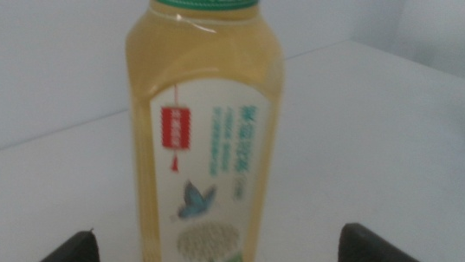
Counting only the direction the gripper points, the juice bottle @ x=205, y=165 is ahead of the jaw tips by 40 millimeters.
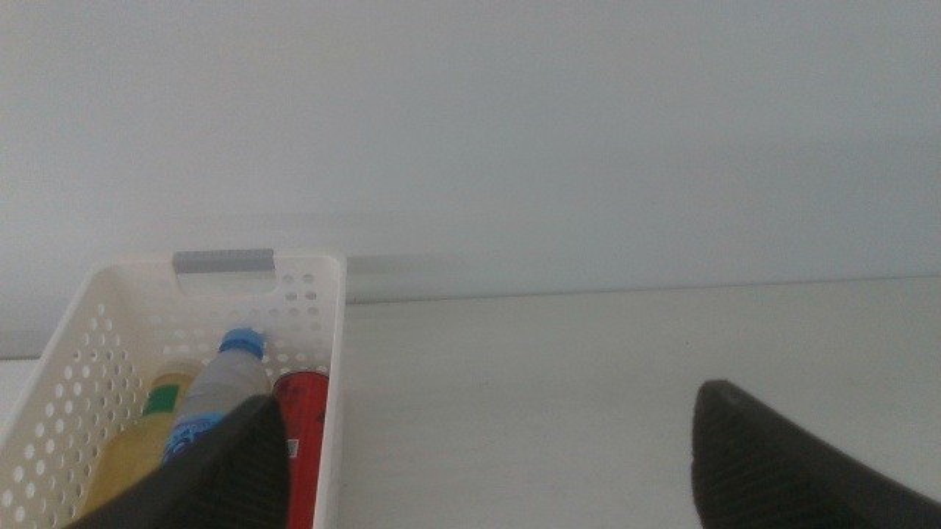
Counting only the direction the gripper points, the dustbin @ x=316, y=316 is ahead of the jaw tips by 386 millimeters.
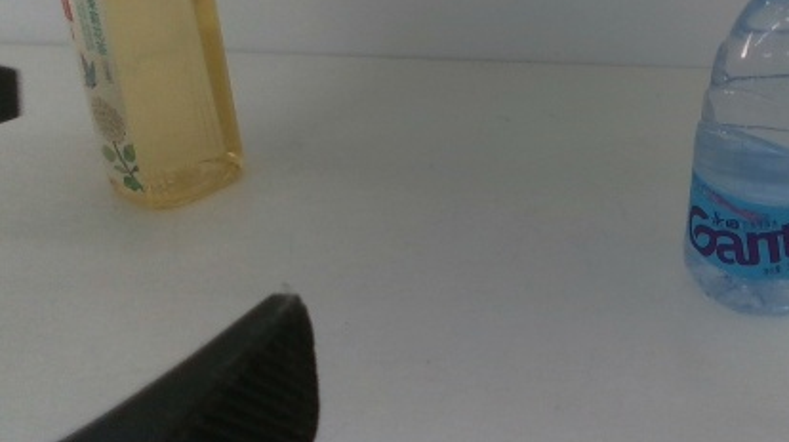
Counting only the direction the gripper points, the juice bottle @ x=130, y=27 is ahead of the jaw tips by 294 millimeters.
